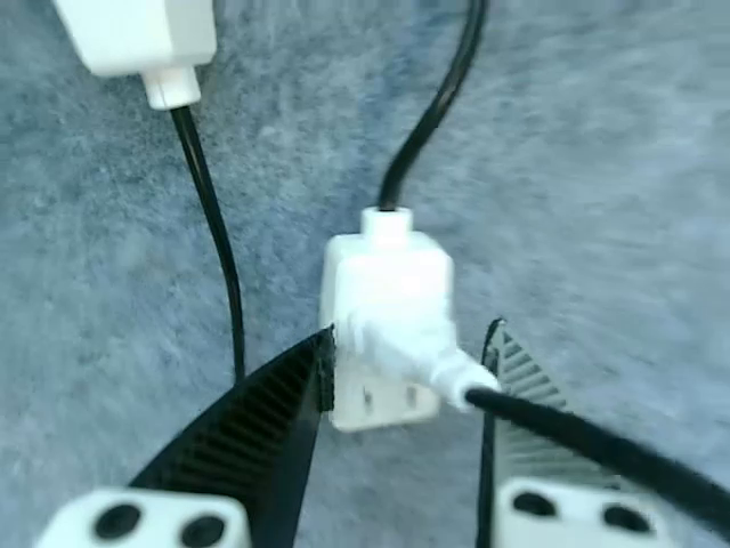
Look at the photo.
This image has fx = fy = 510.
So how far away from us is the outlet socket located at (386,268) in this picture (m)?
About 0.120 metres.
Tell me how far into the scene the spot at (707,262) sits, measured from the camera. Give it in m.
About 0.136 metres.
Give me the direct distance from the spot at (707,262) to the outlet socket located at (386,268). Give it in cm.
About 8.7 centimetres.
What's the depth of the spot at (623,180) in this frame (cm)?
About 13.0 centimetres.
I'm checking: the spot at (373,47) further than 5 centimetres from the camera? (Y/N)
Y.
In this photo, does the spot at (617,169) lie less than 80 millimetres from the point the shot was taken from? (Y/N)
N.
